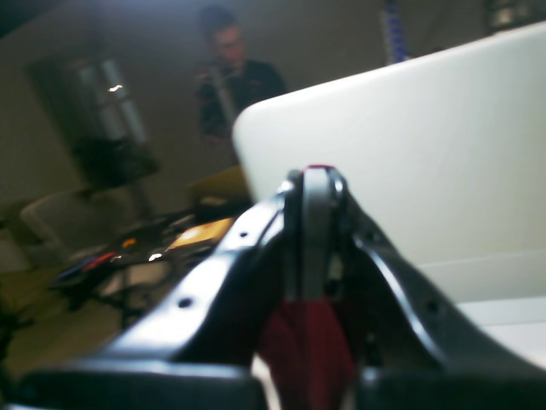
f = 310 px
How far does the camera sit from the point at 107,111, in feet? The camera is 11.2 feet from the point at 107,111.
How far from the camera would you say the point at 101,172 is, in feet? 12.0 feet or so.
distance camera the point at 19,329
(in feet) Roughly 9.3 feet.
